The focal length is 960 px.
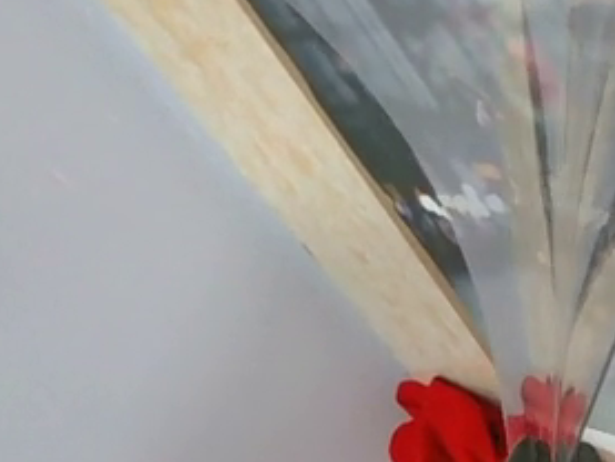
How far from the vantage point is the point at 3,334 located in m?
0.670

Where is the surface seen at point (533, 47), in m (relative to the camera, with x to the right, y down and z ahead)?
(0.071, -0.058, 0.302)

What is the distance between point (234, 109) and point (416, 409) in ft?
0.765

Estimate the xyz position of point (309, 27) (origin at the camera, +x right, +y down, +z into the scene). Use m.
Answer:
(0.004, -0.085, 0.428)

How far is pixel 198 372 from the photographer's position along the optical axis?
2.293 ft

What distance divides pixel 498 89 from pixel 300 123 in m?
0.209

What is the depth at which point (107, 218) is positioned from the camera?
2.273ft

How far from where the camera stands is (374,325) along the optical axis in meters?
0.691

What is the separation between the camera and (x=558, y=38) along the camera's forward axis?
28.7cm

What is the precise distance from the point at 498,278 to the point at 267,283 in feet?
0.959

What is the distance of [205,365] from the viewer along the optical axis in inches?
27.57

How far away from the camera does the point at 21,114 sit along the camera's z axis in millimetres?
685

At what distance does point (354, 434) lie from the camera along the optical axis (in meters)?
0.722

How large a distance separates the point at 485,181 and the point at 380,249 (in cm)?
18.2

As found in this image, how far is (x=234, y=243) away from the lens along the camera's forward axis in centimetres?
71.2

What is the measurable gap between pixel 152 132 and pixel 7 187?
0.314ft

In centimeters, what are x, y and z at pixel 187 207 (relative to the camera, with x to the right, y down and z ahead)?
(-7.7, -1.4, 70.6)
